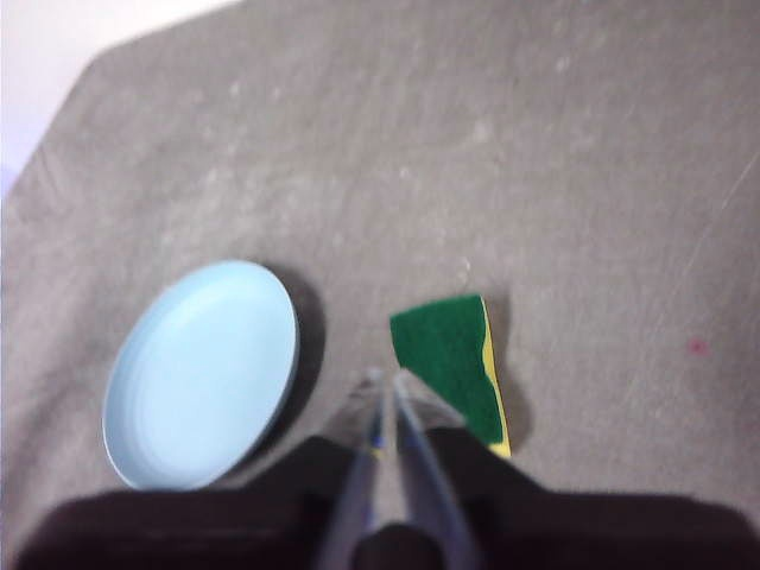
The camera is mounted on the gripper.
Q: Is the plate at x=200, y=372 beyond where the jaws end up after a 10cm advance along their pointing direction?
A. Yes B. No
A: A. Yes
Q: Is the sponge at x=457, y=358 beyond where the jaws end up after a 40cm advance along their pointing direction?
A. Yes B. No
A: B. No
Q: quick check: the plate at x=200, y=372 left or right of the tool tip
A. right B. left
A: B. left
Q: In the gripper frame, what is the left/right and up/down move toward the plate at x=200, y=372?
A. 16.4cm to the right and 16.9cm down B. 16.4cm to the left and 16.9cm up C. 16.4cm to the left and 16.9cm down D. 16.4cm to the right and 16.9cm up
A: C. 16.4cm to the left and 16.9cm down
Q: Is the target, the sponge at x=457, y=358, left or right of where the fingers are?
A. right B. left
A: A. right
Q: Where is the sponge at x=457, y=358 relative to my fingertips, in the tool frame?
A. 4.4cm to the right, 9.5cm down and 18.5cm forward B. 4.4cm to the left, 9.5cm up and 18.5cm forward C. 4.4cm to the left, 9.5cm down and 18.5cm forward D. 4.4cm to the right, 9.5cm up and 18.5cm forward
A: A. 4.4cm to the right, 9.5cm down and 18.5cm forward
